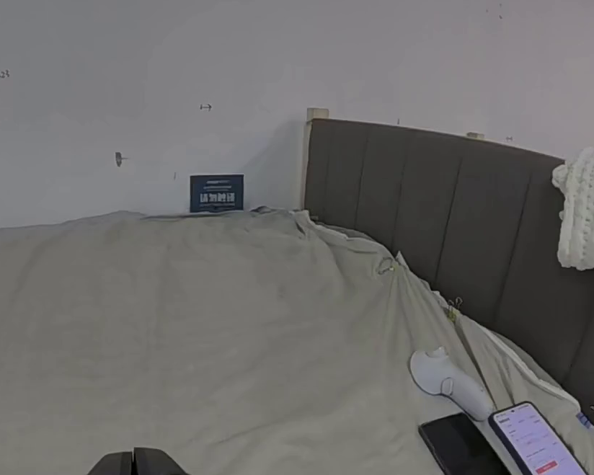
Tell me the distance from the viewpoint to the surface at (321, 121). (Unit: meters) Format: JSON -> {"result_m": 1.22}
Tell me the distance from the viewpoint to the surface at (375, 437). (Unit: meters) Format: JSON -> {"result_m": 0.43}
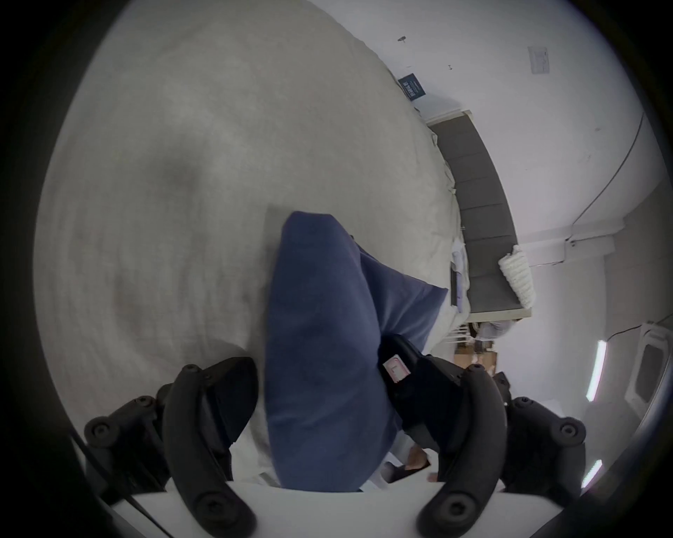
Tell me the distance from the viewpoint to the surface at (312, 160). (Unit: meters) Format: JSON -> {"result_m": 0.15}
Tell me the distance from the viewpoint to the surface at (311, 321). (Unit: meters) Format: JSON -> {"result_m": 0.11}
